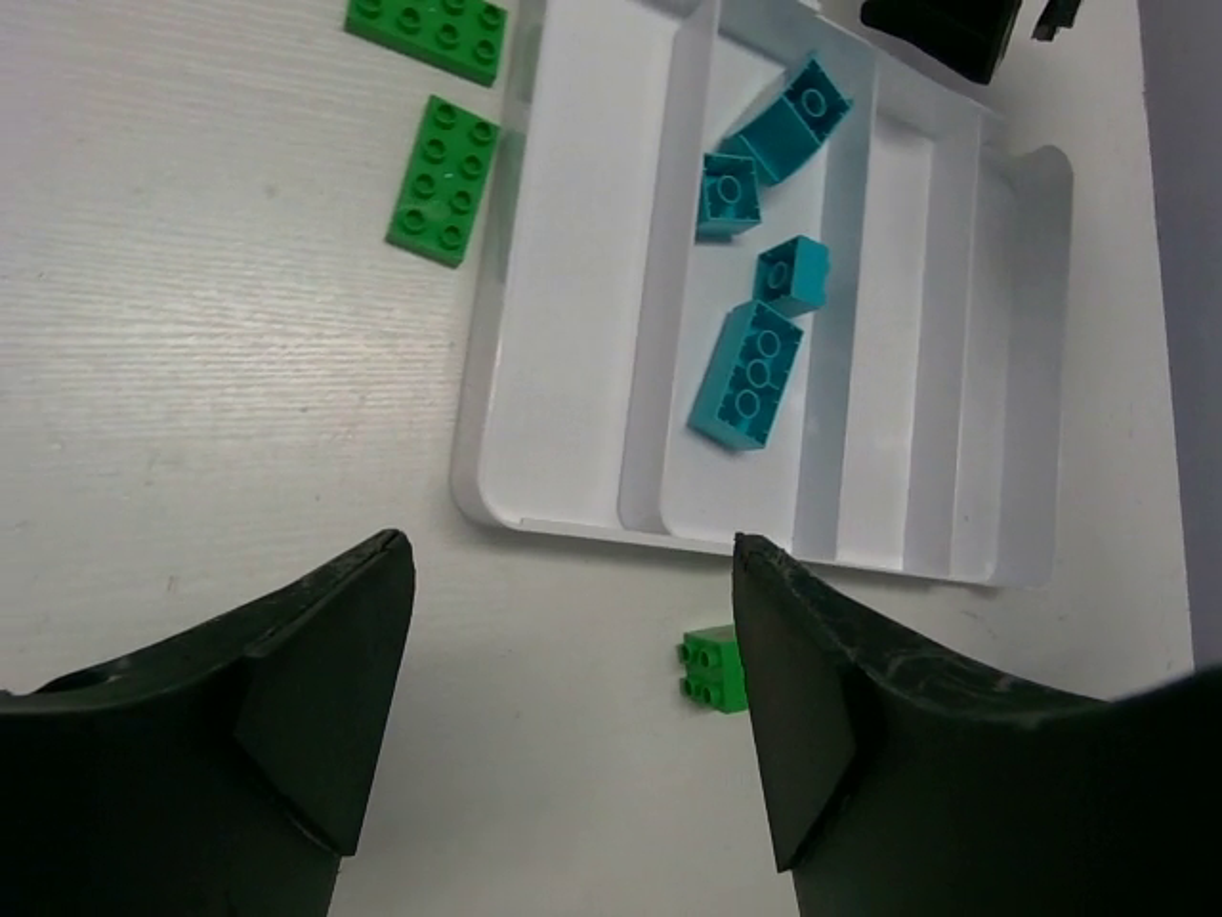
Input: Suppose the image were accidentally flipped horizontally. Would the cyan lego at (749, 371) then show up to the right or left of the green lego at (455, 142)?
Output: Left.
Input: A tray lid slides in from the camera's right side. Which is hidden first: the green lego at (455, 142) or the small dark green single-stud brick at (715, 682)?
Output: The small dark green single-stud brick.
